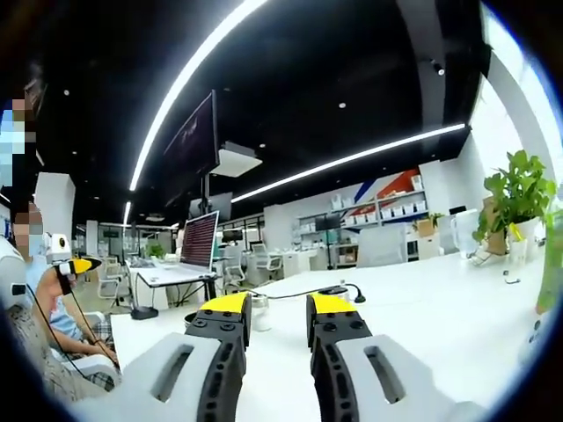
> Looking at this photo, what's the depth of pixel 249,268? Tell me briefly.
It's 4.08 metres away.
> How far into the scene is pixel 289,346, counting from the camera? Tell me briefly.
About 0.29 metres from the camera.
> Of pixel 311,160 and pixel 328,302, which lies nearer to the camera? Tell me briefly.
Pixel 328,302 is nearer the lens.
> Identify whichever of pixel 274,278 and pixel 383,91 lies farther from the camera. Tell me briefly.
Pixel 274,278 is further.
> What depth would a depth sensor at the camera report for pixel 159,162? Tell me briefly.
Roughly 3.15 metres from the viewpoint.
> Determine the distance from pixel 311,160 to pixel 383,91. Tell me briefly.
About 2.38 metres apart.
